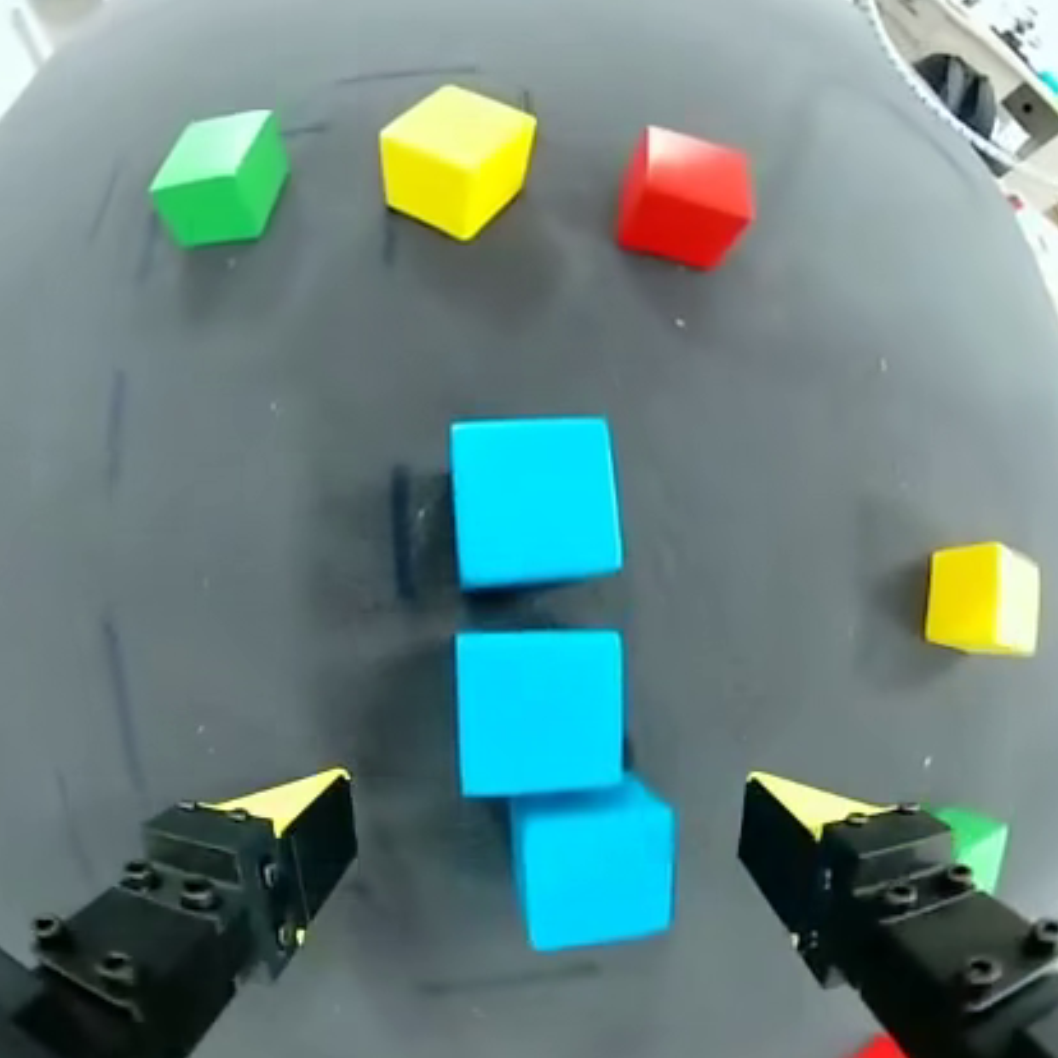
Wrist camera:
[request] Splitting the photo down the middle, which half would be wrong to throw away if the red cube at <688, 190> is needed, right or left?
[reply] right
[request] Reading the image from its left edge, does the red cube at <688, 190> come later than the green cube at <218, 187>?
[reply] yes
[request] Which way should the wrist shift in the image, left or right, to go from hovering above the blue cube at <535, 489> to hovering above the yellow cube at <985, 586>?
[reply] right
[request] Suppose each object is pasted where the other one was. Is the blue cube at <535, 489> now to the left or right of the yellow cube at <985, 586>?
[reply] right
